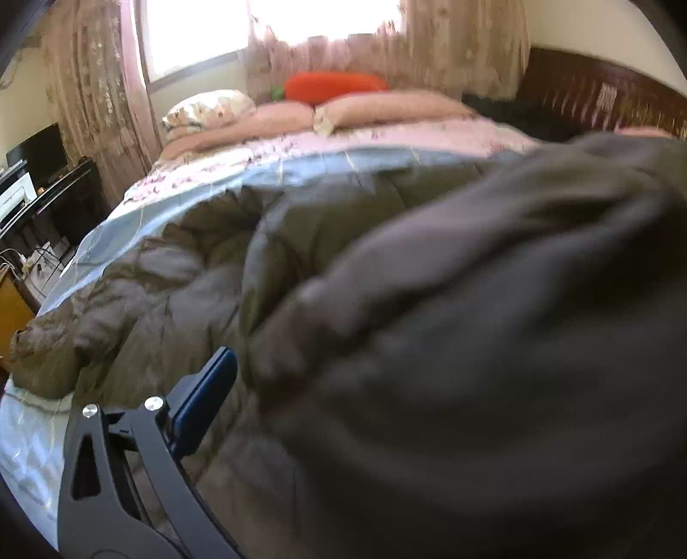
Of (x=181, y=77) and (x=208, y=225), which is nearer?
(x=208, y=225)

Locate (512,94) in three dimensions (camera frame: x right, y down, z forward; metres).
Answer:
(1.007, -1.074, 1.056)

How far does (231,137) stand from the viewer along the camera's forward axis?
830mm

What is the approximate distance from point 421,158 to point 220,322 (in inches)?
20.43

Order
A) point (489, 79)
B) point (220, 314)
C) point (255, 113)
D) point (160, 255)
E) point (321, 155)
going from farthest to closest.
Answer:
point (489, 79) → point (255, 113) → point (321, 155) → point (160, 255) → point (220, 314)

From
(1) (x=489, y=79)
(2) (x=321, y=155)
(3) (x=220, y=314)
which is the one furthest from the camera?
(1) (x=489, y=79)

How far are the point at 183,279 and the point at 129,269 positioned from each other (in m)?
0.10

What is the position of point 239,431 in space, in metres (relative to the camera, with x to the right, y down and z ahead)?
(-0.060, 0.091, 0.126)

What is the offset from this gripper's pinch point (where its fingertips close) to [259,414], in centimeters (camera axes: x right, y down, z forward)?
(-5.0, 5.0, 0.8)

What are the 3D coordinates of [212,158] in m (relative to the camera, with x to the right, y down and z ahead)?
(-0.427, -0.379, 0.727)

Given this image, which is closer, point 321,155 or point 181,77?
point 321,155

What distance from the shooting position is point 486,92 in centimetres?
105.0

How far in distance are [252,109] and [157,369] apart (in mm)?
1048

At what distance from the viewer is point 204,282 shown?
218 millimetres

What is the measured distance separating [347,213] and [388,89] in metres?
1.22

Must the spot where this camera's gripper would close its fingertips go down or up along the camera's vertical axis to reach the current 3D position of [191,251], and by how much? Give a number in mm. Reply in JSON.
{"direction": "up", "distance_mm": 61}

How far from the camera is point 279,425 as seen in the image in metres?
0.13

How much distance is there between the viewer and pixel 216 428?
0.412ft

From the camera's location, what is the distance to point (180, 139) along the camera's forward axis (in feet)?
2.67

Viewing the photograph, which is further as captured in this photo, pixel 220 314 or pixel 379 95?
pixel 379 95

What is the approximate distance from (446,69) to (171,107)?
4.838 feet

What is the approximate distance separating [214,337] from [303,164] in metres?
0.45

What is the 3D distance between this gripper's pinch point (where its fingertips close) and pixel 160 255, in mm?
248

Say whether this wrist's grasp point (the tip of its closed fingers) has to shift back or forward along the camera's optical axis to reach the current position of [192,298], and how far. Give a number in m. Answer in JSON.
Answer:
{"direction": "forward", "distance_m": 0.073}

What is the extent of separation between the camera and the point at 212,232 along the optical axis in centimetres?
28.5

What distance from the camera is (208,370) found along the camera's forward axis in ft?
0.28

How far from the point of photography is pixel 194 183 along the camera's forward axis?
55.2cm
